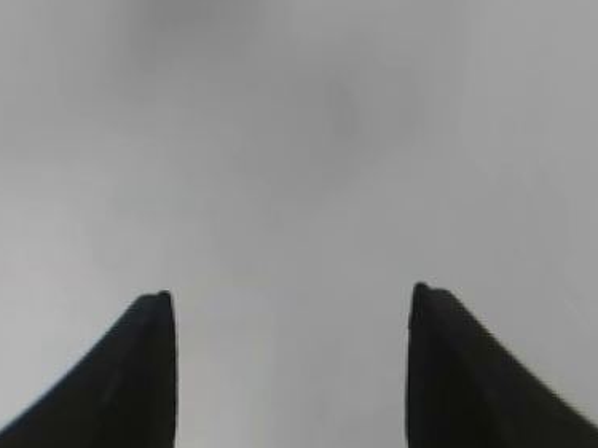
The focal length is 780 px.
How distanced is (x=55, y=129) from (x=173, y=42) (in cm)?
5.0

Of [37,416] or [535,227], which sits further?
[535,227]

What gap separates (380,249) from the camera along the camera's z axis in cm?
28.8

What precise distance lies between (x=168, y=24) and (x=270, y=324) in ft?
0.36

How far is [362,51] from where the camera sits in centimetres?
28.0

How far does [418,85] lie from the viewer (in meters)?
0.29

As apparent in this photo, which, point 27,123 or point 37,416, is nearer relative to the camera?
point 37,416

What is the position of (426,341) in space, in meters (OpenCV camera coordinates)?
(0.017, 0.016, 0.108)

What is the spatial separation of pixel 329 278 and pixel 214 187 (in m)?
0.05

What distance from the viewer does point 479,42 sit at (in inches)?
11.38

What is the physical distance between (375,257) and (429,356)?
18.2 cm

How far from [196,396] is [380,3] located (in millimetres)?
155

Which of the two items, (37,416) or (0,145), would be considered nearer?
(37,416)

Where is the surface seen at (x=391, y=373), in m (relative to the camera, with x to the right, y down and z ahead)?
(0.034, 0.055, 0.293)

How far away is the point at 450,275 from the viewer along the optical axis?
0.964 ft

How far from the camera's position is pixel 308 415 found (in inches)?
11.31

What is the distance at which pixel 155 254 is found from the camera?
0.890 feet

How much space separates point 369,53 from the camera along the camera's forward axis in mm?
281

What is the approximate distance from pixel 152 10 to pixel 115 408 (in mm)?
203

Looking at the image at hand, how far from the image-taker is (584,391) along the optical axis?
0.31 m

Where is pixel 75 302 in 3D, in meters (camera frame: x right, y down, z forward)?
(-0.076, 0.026, 0.267)
